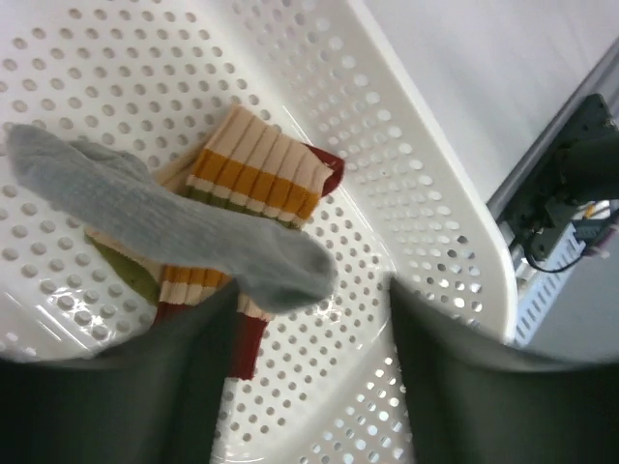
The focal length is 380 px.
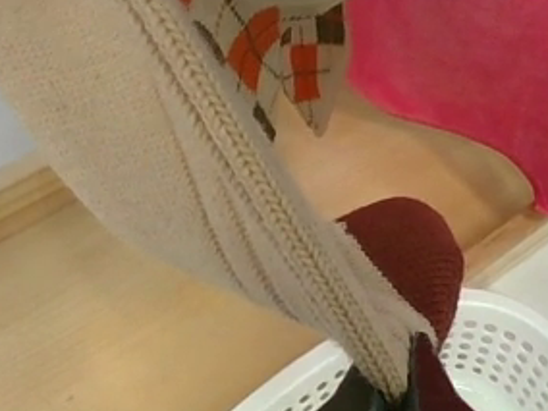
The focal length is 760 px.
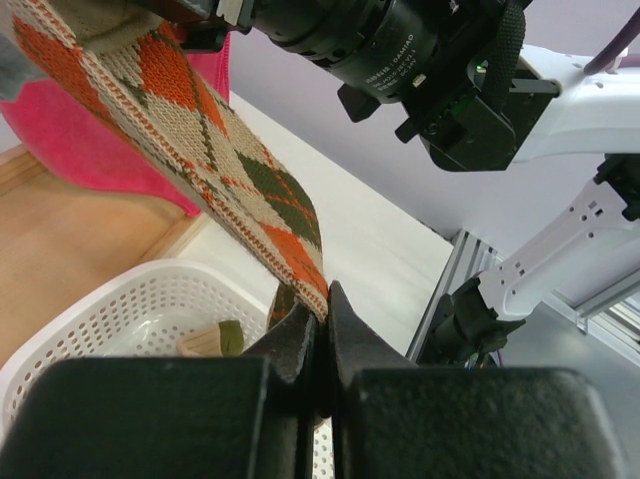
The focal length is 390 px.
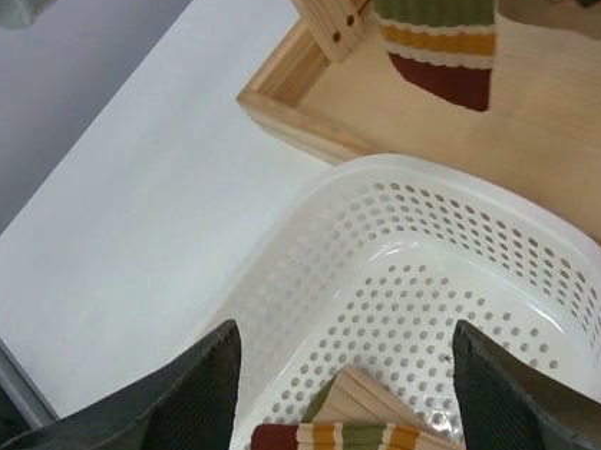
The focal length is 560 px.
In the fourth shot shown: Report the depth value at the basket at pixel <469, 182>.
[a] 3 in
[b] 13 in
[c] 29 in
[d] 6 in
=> [b]
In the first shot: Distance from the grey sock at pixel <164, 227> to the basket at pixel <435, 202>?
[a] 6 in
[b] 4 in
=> [a]
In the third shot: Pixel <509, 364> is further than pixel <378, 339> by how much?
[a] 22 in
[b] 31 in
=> [a]
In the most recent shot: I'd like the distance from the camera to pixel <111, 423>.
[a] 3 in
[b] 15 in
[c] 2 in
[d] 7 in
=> [a]
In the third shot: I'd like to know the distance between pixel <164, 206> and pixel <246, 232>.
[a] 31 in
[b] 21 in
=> [b]
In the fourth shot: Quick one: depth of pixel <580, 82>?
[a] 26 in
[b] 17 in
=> [b]
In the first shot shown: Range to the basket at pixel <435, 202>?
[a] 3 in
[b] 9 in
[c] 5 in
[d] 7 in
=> [b]
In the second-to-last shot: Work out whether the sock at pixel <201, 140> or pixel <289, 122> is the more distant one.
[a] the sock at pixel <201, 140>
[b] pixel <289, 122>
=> [b]
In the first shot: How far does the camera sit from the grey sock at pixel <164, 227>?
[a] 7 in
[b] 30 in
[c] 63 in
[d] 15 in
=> [a]
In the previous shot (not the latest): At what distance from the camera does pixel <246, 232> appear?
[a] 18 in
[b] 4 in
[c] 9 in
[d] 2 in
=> [b]
